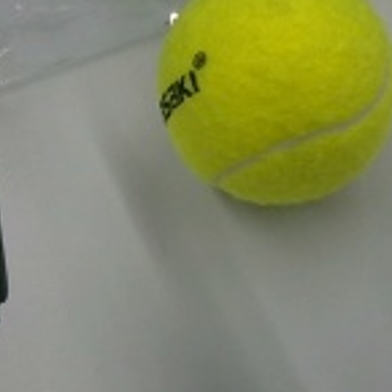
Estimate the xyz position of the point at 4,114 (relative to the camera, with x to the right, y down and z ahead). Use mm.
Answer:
(-63, -27, 198)

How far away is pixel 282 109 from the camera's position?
0.132 m

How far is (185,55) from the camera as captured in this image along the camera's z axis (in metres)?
0.142

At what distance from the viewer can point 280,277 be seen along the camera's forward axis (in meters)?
0.173

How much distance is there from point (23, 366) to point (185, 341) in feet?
0.144

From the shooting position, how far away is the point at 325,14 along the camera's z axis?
13.3 cm

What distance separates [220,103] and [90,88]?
0.258ft

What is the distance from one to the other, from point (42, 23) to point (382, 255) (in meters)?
0.143

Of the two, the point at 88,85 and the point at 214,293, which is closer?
the point at 214,293

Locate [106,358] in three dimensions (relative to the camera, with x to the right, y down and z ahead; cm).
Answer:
(-2.4, 4.4, 16.5)

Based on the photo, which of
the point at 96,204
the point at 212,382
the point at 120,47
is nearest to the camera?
the point at 212,382

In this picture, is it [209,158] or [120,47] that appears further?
[120,47]

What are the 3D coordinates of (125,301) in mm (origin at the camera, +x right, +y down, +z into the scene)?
(-20, 30, 172)

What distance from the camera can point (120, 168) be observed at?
0.188 meters

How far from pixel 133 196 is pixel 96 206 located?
1.2 centimetres

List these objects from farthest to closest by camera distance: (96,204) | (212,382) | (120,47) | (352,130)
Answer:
1. (120,47)
2. (96,204)
3. (212,382)
4. (352,130)

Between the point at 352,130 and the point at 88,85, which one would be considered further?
the point at 88,85

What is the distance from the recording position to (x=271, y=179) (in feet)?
0.477

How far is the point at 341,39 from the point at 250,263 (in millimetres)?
73

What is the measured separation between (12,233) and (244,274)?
0.070m

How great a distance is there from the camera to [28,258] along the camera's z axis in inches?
6.99

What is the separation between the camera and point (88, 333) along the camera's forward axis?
0.552 ft

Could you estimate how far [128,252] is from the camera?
0.177m
